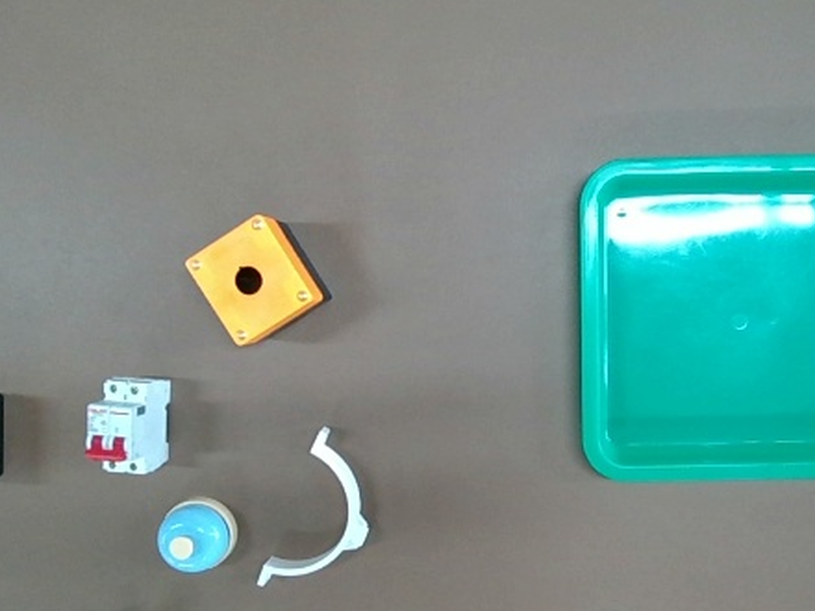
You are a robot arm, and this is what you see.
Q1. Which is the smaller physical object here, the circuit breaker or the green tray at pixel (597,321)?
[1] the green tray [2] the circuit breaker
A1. 2

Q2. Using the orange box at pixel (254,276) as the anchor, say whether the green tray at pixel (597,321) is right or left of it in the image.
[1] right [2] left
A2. 1

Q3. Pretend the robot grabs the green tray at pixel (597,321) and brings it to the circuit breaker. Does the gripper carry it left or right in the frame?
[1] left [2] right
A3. 1

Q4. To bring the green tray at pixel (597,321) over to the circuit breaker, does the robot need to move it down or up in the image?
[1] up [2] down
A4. 2

